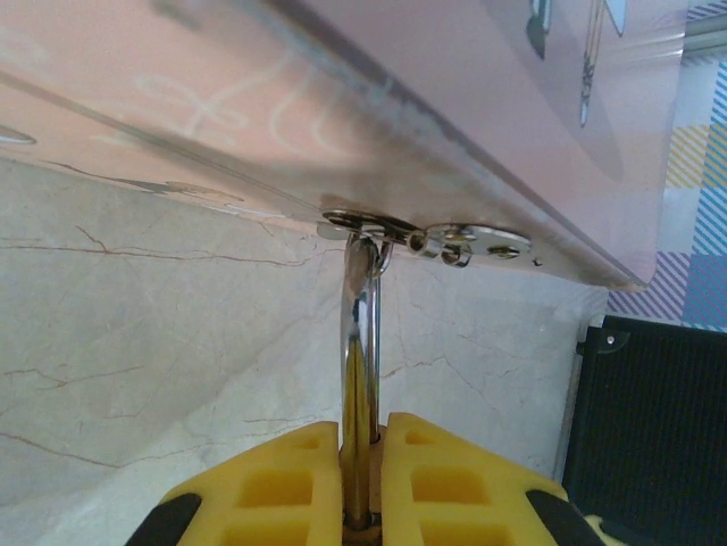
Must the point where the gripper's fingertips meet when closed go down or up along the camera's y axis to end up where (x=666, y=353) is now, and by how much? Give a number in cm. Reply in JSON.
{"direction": "down", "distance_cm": 3.4}

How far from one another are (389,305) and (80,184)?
119mm

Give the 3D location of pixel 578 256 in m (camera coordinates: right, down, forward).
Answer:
(0.046, -0.004, 0.093)

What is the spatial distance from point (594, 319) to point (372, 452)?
0.435m

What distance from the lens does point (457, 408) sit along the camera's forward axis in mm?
245

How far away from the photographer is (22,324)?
0.087 meters

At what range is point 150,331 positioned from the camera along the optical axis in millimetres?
107

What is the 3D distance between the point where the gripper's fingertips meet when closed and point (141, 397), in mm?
55

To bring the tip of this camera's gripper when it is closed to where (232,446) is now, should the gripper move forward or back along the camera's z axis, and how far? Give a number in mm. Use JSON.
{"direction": "forward", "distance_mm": 37}

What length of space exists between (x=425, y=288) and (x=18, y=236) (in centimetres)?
15.4

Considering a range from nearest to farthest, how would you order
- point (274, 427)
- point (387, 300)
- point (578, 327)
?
point (274, 427) < point (387, 300) < point (578, 327)

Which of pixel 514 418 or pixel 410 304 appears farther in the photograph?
pixel 514 418

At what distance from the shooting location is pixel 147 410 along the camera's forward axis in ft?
0.355

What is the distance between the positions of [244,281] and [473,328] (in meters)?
0.158

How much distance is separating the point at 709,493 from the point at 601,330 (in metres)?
0.148

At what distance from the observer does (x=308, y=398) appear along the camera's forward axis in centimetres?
15.2

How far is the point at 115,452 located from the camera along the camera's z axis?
10.3 centimetres

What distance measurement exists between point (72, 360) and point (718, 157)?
73.1 centimetres

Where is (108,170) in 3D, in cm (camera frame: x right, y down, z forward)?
(-4.6, -1.9, 8.1)

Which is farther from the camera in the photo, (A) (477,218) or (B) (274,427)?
(B) (274,427)

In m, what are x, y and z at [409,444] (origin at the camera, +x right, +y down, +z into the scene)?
(0.009, 0.030, 0.078)

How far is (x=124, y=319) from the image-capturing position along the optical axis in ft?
0.334

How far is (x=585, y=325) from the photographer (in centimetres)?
45.8

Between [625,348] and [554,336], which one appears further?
[625,348]

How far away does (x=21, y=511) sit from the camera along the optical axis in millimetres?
90

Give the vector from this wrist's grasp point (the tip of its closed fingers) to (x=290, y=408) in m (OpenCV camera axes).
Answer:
(-0.023, 0.009, 0.053)

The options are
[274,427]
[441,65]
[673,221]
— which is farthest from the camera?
[673,221]
